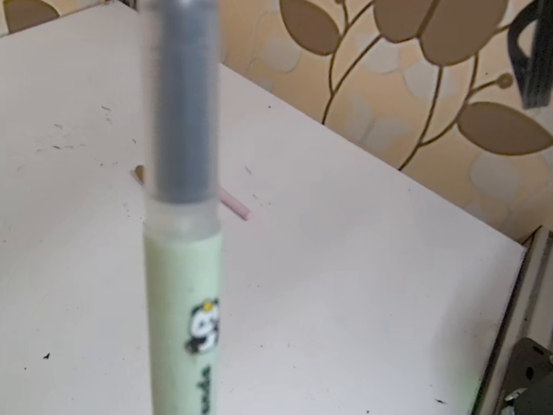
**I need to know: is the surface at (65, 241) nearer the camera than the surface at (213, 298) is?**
No

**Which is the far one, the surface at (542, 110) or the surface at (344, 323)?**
The surface at (542, 110)

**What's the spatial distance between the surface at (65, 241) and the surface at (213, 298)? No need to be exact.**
Roughly 16 in

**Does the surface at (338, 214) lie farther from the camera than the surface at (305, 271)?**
Yes

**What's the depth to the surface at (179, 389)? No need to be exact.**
Roughly 3 in

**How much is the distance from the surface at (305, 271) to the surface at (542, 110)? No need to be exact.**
Roughly 14 in

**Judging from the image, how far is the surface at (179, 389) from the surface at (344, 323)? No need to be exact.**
Roughly 16 in

